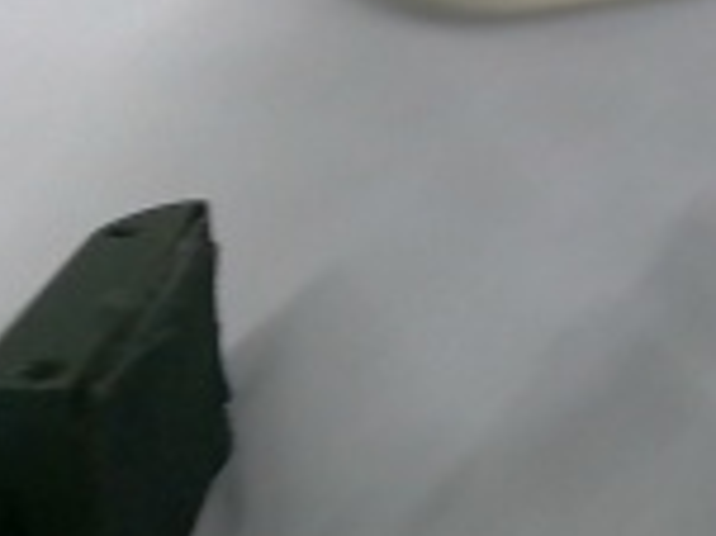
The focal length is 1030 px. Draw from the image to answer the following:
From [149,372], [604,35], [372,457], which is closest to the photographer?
[149,372]

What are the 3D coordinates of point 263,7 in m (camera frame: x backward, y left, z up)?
(-0.140, 0.012, 0.035)

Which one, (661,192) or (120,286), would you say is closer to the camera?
(120,286)

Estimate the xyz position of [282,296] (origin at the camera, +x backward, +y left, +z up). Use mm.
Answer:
(-121, 9, -3)

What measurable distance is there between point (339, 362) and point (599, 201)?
3.8 centimetres

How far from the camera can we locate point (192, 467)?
9.0cm

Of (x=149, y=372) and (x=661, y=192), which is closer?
(x=149, y=372)

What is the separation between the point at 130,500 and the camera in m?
0.076

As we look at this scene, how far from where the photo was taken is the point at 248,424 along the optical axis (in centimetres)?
11.4

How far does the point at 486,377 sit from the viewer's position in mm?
116

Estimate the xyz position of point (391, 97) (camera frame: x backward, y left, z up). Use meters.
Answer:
(-0.133, -0.005, 0.022)

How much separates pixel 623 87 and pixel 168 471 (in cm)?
8.1

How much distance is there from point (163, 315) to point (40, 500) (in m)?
0.017

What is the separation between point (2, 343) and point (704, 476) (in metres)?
0.074

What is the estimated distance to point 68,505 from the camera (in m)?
0.071

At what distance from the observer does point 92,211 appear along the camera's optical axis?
0.416 feet

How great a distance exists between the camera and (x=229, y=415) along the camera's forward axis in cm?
11.5

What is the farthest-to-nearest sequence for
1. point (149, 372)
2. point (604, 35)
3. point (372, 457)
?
point (604, 35)
point (372, 457)
point (149, 372)

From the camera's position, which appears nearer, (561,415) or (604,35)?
(561,415)

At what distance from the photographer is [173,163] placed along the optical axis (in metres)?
0.129

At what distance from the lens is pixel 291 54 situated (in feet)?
0.447

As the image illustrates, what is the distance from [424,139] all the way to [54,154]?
46 mm
